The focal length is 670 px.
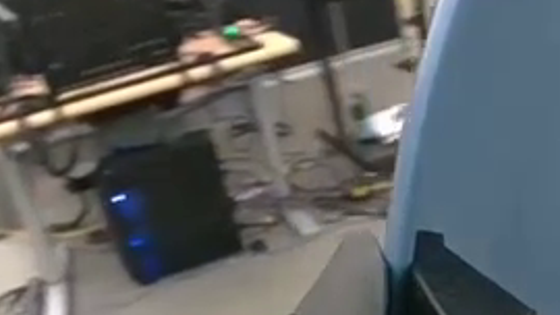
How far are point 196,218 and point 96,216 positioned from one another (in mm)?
992

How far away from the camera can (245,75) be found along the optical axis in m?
2.628

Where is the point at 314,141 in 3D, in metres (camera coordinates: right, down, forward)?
(0.198, -0.088, 3.788)

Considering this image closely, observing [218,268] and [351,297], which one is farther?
[218,268]

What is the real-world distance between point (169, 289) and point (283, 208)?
69.8cm

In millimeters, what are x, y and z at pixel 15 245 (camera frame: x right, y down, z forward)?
(-1347, 451, 3547)

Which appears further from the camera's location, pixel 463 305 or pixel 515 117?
pixel 515 117

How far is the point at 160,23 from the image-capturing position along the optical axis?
251.4cm

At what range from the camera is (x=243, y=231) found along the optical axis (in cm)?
305.4

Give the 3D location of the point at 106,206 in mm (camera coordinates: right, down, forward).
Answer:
(-687, 194, 2749)

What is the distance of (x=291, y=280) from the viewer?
2.656 meters

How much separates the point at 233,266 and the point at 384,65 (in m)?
1.976

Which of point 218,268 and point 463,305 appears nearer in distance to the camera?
point 463,305

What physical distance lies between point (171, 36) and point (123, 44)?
0.574ft

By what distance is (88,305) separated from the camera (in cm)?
282.3

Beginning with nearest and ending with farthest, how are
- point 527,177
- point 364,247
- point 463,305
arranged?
point 463,305 < point 364,247 < point 527,177

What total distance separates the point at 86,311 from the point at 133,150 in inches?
26.89

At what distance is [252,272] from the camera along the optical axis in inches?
109.30

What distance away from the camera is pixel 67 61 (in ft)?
8.046

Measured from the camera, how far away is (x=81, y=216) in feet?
12.038

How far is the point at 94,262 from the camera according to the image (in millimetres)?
3184

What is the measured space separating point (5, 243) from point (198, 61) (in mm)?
1718

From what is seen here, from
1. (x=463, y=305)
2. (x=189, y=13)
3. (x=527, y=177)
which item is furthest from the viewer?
(x=189, y=13)
